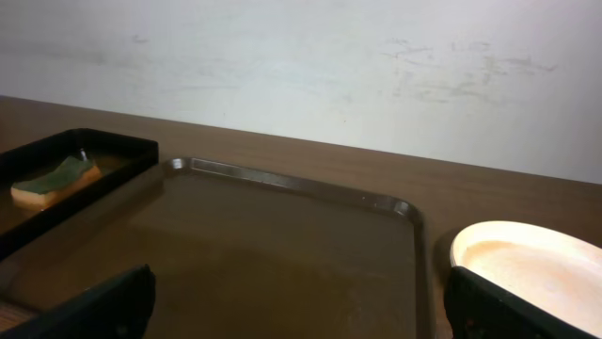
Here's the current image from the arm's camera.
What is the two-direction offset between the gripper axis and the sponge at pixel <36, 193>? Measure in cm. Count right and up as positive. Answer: -33.4, -11.7
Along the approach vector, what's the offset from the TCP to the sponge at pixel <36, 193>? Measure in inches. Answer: 10.3
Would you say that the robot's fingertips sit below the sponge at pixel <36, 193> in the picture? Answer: yes
